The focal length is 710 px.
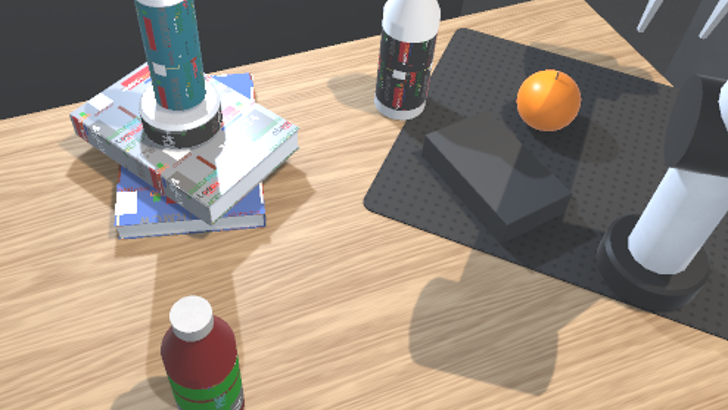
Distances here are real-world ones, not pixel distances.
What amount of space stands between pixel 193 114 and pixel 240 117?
0.065 metres

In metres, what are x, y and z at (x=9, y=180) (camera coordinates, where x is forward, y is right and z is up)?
(0.764, -0.391, 0.027)

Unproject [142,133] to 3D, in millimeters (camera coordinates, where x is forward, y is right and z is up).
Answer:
(747, -238, 77)

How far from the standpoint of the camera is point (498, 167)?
0.775 metres

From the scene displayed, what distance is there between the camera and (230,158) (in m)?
0.733

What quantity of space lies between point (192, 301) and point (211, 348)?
1.50 inches

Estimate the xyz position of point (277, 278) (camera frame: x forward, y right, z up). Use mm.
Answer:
(709, -87, -73)

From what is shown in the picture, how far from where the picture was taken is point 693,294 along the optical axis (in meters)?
0.698

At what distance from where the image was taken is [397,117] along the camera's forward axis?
858 mm

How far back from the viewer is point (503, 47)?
0.963 metres

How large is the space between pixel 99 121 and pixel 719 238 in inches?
26.66

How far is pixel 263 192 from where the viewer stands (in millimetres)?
749

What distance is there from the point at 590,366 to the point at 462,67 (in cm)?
42.9

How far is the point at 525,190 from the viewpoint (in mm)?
756

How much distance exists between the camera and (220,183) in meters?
0.710

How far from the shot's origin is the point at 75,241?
72.0cm
